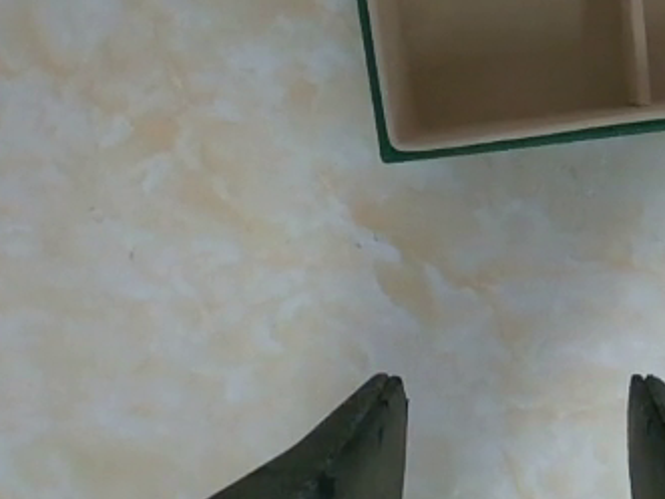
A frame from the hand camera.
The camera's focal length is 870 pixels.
Camera distance of the surface at (567,423)?
A. 23.4 in
B. 11.8 in
B
What's the distance to the surface at (268,322) from the camera position?
A. 6.9 in
B. 12.4 in
C. 22.1 in
B
How far is the surface at (382,314) from where the picture was taken?
A. 3.3 in
B. 6.3 in
C. 12.0 in
D. 1.8 in
C
Please determine how far apart the surface at (489,95) and the surface at (17,300) are.
A. 1.9 in
B. 3.7 in
C. 13.6 in
D. 7.1 in
D
Could you estimate how far the surface at (645,216) is from the camera?
A. 11.0 in
B. 5.3 in
C. 2.6 in
A
When you look at this photo, can you tell me which of the two, the surface at (489,95) or the surface at (17,300), is positioned farther away from the camera that took it?
A. the surface at (489,95)
B. the surface at (17,300)
B
